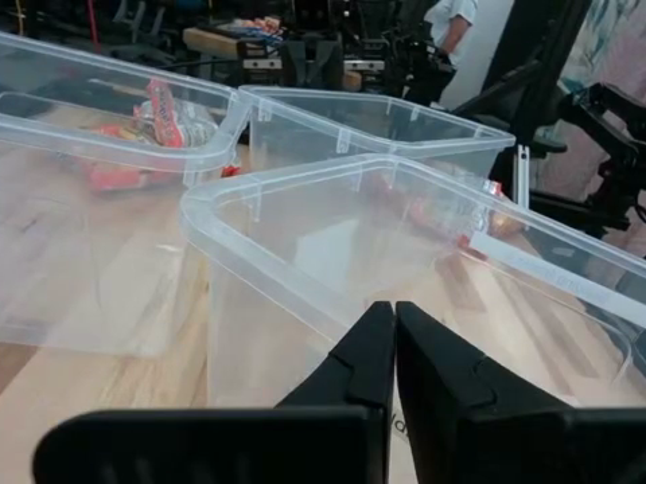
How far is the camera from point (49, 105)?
1.249 ft

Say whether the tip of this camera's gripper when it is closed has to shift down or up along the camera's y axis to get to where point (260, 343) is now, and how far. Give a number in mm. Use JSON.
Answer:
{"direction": "down", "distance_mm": 28}

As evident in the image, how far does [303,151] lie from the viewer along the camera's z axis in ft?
1.18

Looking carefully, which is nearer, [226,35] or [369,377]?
[369,377]

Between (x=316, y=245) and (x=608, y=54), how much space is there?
10.404 feet

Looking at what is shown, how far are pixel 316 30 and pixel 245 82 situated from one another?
0.11 m

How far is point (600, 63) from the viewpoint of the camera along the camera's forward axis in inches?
103.81

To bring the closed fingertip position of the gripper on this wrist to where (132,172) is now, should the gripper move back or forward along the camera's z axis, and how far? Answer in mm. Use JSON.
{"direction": "forward", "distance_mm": 114}

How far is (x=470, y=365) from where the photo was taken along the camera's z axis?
69 mm

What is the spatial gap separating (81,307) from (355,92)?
1.306 ft

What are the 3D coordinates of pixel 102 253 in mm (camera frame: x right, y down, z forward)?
(-123, 6, 251)

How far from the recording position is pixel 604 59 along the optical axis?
2600 mm

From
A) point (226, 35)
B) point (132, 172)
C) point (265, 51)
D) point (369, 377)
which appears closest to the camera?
point (369, 377)

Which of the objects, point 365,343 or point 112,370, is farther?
point 112,370

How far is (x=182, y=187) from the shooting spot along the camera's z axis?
0.23m

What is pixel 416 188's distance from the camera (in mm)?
318

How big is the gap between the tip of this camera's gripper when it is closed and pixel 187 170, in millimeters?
149

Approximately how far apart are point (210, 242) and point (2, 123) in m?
0.12

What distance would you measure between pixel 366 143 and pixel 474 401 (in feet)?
0.94

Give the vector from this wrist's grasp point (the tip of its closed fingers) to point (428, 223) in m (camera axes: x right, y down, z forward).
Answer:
(0.068, -0.035, 0.239)

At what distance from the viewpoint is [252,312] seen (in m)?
0.20

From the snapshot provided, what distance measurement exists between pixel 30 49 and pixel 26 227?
0.21 m

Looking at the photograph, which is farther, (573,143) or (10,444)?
(573,143)

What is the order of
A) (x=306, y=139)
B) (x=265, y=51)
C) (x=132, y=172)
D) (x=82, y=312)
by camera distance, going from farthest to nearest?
(x=265, y=51)
(x=306, y=139)
(x=82, y=312)
(x=132, y=172)

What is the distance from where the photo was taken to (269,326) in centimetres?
20.1

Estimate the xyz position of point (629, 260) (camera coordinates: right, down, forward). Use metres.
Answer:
(0.186, 0.011, 0.250)

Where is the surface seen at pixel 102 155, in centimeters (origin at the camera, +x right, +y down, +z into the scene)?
(-10.2, -4.0, 20.9)
